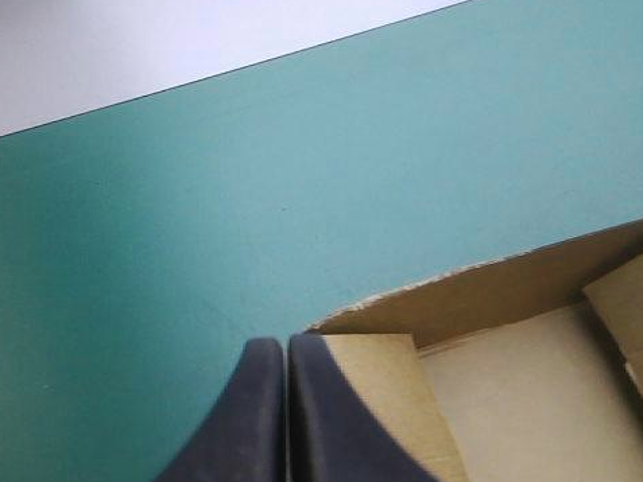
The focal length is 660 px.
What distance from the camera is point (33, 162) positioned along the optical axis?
0.604 meters

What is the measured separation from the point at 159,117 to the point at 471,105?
0.960 ft

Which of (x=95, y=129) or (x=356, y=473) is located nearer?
(x=356, y=473)

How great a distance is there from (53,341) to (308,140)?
0.911 feet

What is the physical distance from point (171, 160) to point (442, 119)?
251 mm

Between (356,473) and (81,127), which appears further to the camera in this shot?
(81,127)

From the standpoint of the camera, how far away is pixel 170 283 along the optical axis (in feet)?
1.780

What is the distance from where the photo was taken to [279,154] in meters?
0.602

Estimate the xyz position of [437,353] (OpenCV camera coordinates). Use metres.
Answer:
(0.085, 0.083, 0.506)

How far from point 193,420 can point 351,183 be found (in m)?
0.238

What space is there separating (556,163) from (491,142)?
0.185 feet

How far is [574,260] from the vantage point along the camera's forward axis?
0.440 m

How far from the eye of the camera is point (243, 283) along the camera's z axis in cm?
54.1

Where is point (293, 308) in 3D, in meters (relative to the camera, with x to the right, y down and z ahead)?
(-0.023, 0.054, 0.530)

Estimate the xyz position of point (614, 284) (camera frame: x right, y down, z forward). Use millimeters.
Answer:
(201, 30, 480)

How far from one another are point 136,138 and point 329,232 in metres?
0.209

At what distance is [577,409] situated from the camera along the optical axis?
486 mm

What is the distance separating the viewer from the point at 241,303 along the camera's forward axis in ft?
1.749

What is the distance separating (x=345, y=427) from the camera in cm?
8.6

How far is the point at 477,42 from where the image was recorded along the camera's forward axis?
0.659 m
